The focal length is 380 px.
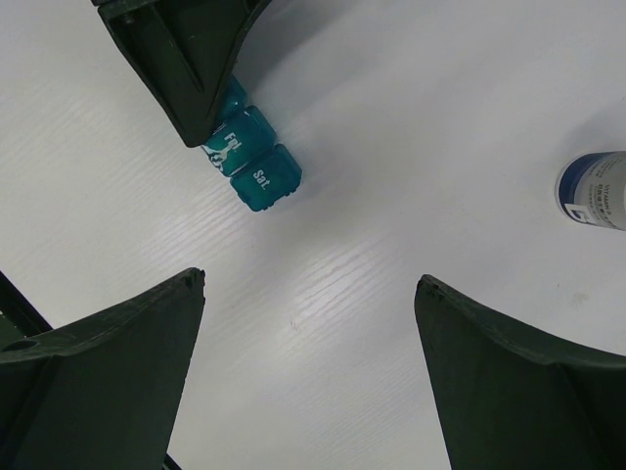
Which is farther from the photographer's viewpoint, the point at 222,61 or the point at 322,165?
the point at 322,165

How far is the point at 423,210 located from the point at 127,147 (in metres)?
0.209

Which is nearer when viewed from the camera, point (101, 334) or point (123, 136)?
point (101, 334)

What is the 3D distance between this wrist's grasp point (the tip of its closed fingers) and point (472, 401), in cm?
7.3

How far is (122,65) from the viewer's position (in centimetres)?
25.0

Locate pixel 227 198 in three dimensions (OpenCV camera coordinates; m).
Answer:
(-0.061, -0.025, 0.267)

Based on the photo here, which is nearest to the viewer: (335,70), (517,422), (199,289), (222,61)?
(517,422)

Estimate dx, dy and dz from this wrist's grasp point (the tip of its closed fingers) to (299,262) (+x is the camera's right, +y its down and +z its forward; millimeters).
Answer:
(-8, 2, 127)

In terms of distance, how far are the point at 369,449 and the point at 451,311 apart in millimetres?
245

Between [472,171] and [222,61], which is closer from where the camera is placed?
[222,61]

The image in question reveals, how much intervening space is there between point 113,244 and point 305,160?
147 mm

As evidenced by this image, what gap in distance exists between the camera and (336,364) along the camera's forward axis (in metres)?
0.290

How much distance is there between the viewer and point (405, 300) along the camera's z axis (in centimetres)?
28.4

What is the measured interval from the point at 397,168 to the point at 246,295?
140 millimetres

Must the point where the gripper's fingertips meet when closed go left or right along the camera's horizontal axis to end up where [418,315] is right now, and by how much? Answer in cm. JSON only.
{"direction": "right", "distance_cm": 4.2}

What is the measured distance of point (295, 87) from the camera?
0.257 m

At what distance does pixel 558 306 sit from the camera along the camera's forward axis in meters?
0.290

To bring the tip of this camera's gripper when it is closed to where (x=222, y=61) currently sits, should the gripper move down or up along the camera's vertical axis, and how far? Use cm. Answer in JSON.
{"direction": "up", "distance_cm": 10.6}

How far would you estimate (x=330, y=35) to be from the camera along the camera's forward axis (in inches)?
9.94

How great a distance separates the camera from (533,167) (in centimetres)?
27.2

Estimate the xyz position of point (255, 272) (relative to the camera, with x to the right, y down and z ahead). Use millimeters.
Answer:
(-42, 27, 276)

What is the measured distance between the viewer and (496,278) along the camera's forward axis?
284mm

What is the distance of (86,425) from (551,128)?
0.308 metres

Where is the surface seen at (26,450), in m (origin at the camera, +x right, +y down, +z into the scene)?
(-0.048, 0.036, 0.064)

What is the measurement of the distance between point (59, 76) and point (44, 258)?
12.4 cm

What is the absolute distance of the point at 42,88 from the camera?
25.0 centimetres

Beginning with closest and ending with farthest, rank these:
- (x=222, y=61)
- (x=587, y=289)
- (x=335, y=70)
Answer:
(x=222, y=61)
(x=335, y=70)
(x=587, y=289)
